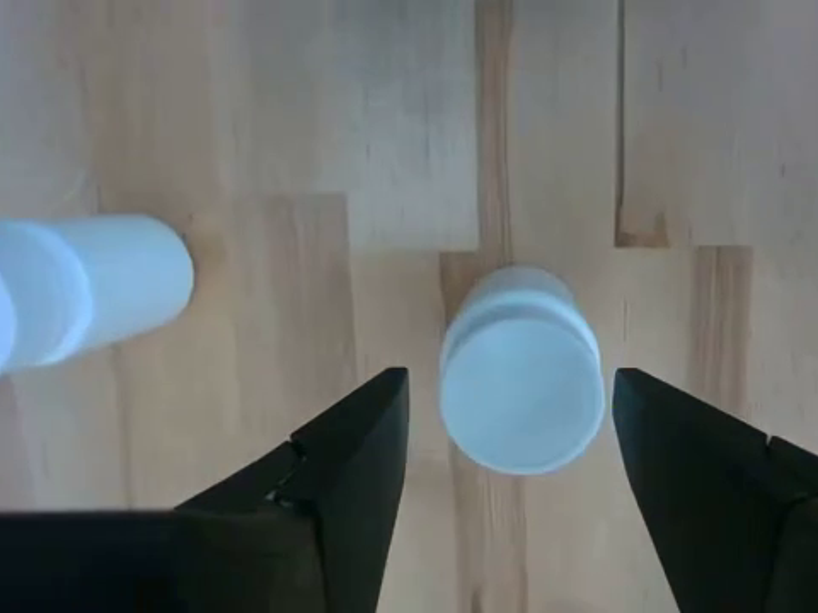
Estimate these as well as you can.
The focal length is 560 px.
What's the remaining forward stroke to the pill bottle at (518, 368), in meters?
~0.007 m
